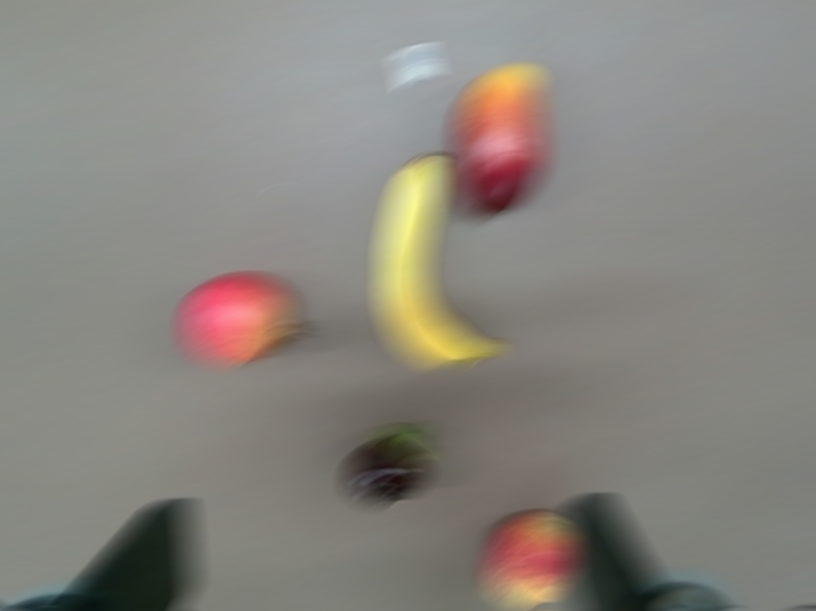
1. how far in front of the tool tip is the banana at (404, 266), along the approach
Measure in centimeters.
39.2 cm.
